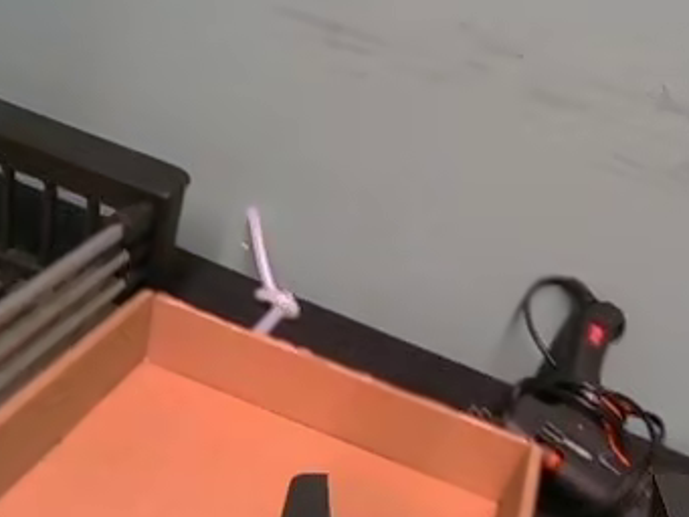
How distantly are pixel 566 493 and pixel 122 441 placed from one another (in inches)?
7.90

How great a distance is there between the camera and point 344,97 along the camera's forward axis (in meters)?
0.432

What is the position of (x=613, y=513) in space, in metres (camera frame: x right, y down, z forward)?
(0.125, 0.120, 0.356)

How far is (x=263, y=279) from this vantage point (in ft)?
1.550

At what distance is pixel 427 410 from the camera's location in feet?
1.196

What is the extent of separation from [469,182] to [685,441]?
0.196m

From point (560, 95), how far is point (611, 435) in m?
0.170

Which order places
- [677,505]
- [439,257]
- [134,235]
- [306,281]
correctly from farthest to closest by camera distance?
[306,281] > [439,257] > [134,235] > [677,505]

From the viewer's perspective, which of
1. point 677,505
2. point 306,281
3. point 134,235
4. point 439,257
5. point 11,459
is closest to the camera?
point 677,505

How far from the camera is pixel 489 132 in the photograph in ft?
1.342

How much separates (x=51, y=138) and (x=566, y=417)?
0.911 ft

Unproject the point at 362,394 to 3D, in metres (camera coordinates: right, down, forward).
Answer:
(0.009, 0.063, 0.373)

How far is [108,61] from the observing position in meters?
0.479

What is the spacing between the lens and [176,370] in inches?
15.85

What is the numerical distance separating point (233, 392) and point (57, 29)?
0.791ft

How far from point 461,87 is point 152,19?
17.8 cm

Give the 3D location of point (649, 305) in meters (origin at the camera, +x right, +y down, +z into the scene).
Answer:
(0.165, 0.026, 0.413)

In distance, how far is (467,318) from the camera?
0.458m

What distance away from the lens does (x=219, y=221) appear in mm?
495

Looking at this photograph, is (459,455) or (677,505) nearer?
(677,505)

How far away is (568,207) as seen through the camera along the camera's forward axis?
0.409 meters

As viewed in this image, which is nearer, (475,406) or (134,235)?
(134,235)
